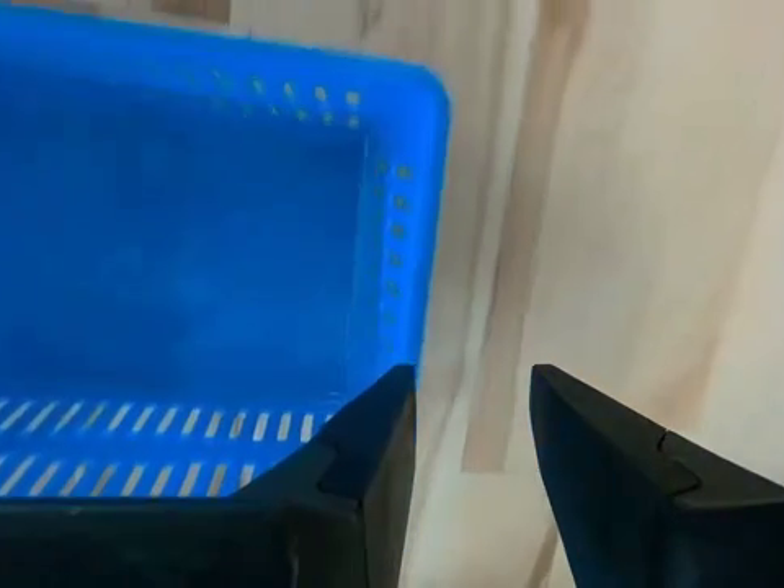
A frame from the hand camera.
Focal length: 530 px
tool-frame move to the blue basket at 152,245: Left 98 millimetres, up 15 millimetres, forward 64 millimetres
